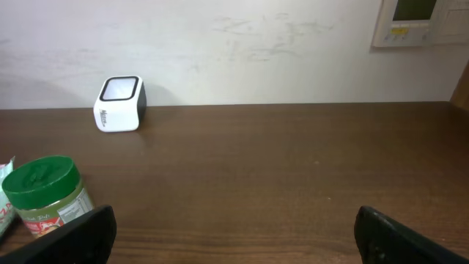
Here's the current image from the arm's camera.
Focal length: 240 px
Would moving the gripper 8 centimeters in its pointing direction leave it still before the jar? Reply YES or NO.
YES.
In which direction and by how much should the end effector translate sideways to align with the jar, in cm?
Left by 19.3 centimeters.
